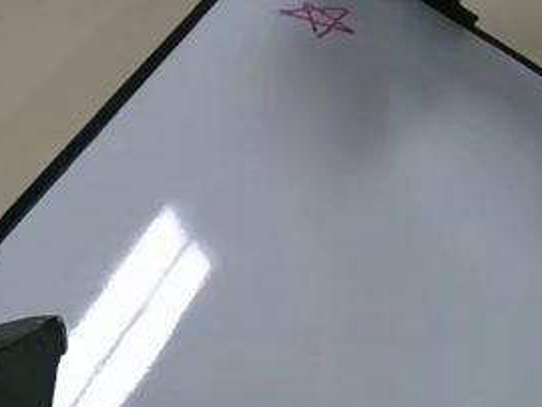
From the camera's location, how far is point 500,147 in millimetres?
306

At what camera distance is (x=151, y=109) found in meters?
0.255

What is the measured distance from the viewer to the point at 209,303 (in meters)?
0.222

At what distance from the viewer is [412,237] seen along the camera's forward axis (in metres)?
0.264

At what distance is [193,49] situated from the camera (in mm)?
277

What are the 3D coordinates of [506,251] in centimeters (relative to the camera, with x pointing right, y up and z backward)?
(8.2, -1.7, -27.6)

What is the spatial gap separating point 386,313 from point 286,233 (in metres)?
0.040

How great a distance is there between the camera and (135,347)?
206 mm

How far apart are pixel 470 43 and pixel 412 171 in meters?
0.084

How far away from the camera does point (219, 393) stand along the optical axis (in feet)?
0.679

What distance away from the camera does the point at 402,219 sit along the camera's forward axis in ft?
0.876

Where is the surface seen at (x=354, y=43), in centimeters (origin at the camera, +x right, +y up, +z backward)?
(3.2, 6.0, -30.8)

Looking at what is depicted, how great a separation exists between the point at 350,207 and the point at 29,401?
0.600 ft

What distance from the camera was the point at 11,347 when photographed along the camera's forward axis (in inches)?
3.28

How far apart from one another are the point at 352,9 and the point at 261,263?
0.130 m

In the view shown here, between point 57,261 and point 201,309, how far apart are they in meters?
0.041

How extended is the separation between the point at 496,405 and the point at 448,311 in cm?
3.3

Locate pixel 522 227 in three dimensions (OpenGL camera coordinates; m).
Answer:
(0.091, -0.009, -0.286)
